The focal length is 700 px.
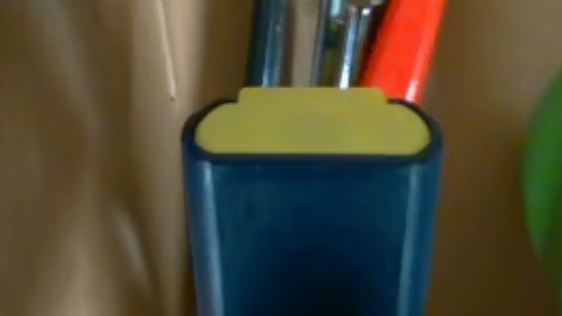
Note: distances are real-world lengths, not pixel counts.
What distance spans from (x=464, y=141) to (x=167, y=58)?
7.7cm

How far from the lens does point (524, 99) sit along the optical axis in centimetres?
16.7

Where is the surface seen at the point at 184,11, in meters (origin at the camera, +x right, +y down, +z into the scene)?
(-0.023, -0.035, 0.168)

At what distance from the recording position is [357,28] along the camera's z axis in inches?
6.43

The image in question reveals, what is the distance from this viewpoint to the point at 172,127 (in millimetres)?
176

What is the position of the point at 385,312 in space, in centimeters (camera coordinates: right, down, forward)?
(1.1, 1.6, 7.3)

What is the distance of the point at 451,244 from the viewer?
0.184m

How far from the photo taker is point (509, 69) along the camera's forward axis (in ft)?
0.540

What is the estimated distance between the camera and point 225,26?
16.9 centimetres

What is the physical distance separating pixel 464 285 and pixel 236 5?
97 millimetres

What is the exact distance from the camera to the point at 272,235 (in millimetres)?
71

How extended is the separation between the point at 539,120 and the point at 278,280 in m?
0.113

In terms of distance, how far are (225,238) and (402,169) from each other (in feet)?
0.063

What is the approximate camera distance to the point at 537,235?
0.162 meters

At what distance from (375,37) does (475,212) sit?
0.177ft

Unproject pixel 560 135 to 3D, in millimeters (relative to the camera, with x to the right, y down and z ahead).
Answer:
(62, -5, 150)

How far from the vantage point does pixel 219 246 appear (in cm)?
7.2
